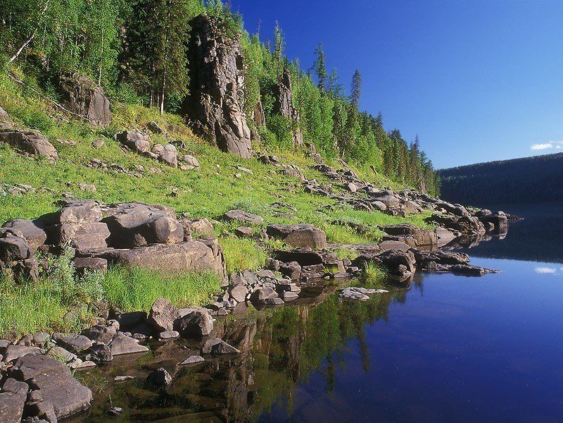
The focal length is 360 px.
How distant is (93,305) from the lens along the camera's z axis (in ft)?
28.0

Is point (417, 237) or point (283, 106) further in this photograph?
point (283, 106)

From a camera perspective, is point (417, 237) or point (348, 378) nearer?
point (348, 378)

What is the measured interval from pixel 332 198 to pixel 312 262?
1902 centimetres

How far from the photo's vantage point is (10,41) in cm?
2840

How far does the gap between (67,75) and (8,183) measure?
716 inches

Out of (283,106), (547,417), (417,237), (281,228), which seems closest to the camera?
(547,417)

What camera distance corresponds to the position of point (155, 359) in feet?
23.4

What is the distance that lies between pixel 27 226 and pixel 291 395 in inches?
326

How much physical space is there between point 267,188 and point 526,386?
25774 mm

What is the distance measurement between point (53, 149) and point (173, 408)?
2036 cm

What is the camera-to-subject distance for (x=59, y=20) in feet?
98.1

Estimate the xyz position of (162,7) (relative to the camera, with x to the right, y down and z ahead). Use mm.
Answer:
(-12659, -21813, 39376)

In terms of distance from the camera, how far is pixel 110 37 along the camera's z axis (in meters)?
35.2

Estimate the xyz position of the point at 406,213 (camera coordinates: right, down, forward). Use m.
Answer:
(12.26, 0.17, 35.21)

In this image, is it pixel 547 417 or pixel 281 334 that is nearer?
pixel 547 417

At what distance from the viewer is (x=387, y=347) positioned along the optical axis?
8031 millimetres

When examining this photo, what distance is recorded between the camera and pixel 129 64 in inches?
1523

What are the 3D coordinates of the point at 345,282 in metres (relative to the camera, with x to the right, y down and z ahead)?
(2.53, 2.79, 14.29)

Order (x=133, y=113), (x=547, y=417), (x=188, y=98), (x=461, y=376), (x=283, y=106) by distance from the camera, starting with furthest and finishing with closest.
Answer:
(x=283, y=106) → (x=188, y=98) → (x=133, y=113) → (x=461, y=376) → (x=547, y=417)

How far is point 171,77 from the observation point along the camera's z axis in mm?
39029

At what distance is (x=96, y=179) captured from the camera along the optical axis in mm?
19848

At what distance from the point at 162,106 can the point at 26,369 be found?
3716 centimetres
